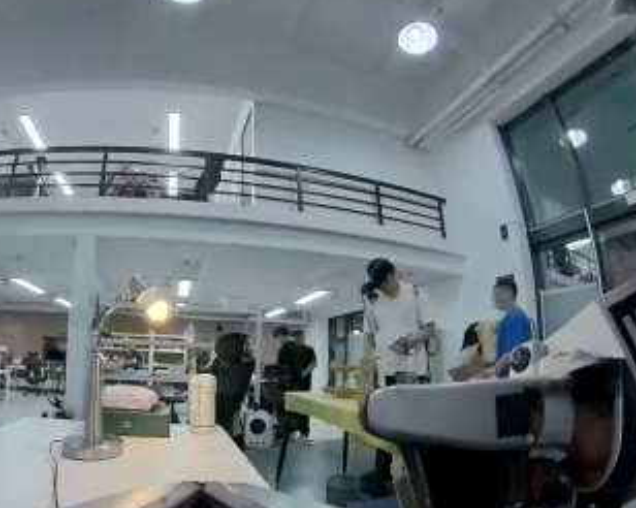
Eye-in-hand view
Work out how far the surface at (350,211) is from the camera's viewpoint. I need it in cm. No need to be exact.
Around 466 cm.

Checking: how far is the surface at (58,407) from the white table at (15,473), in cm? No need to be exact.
Around 255 cm.

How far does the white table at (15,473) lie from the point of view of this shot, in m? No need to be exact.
Around 0.27 m.

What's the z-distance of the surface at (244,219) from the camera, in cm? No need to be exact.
Around 361 cm.

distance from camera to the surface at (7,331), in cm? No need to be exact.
Around 427 cm.

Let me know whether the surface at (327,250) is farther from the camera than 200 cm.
Yes.

